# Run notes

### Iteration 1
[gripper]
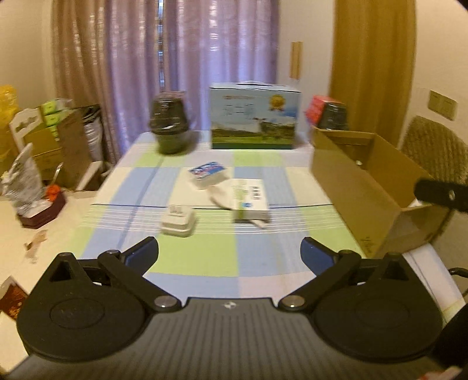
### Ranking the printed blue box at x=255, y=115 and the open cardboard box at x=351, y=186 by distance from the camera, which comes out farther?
The printed blue box

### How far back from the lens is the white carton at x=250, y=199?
About 45.1 centimetres


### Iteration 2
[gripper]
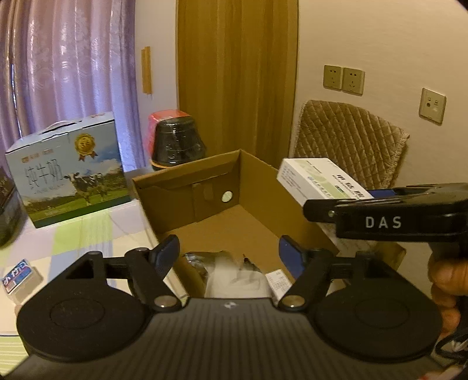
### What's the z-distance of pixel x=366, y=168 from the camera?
About 59.4 centimetres

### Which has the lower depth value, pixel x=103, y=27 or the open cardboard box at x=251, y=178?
The open cardboard box at x=251, y=178

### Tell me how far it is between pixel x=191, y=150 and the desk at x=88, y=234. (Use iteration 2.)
About 29.3 centimetres


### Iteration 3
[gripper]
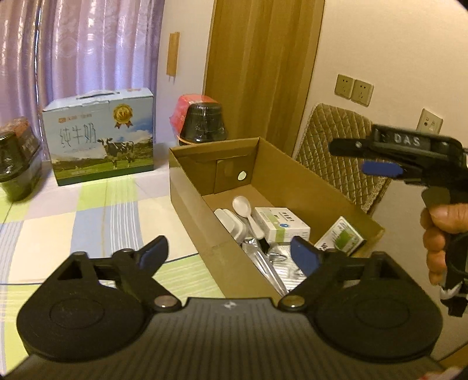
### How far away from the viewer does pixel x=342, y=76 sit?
About 72.3 centimetres

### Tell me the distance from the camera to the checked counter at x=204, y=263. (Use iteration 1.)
About 35.0 centimetres

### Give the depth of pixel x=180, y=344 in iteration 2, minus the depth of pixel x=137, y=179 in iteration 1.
-51.3 centimetres

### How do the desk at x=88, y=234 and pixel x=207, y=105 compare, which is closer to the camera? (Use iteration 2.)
The desk at x=88, y=234

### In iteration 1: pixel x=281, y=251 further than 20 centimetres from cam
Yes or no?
Yes

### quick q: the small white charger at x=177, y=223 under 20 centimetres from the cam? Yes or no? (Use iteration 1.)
No

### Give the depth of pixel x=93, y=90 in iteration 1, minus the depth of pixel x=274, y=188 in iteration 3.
89.3 centimetres

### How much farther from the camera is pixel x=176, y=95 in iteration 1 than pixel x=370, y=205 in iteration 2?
52.4 centimetres

